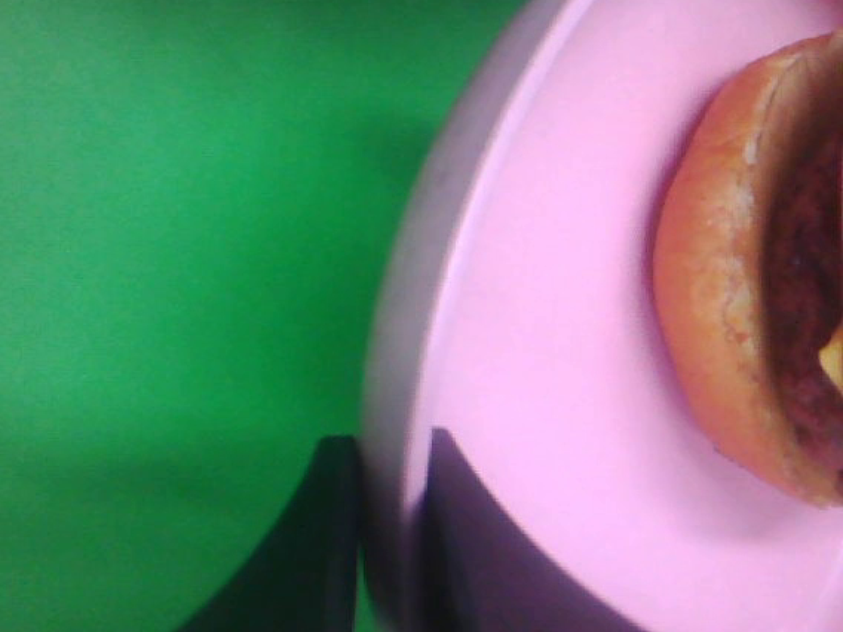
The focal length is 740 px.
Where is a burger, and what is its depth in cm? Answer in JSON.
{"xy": [747, 307], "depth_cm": 15.1}
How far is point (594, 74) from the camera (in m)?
0.141
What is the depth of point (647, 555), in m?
0.173
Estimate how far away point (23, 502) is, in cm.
19.9
